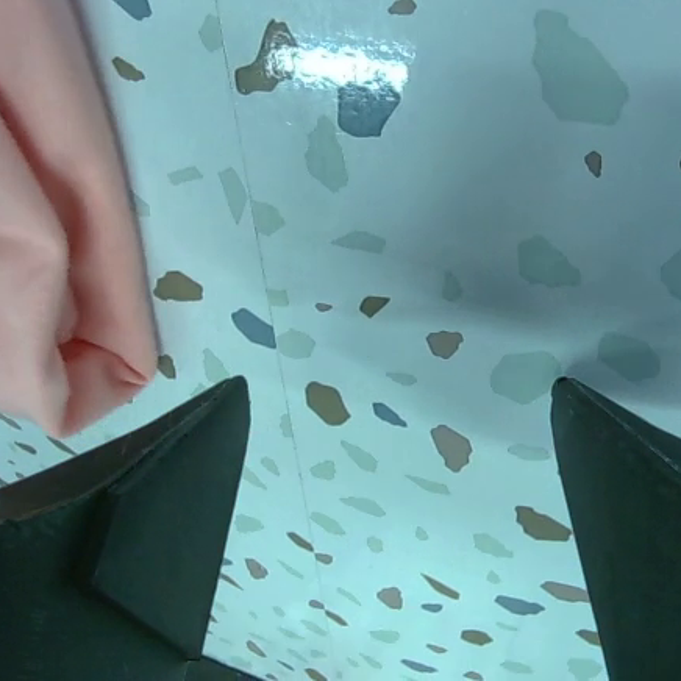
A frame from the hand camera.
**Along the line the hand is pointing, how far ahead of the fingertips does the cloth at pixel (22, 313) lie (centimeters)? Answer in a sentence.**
Along the gripper's pointing direction, the cloth at pixel (22, 313) lies ahead of the fingertips by 2.5 cm.

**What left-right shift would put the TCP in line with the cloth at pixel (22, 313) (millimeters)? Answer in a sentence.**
Measured sideways from the fingers, the position of the cloth at pixel (22, 313) is 103 mm to the left.

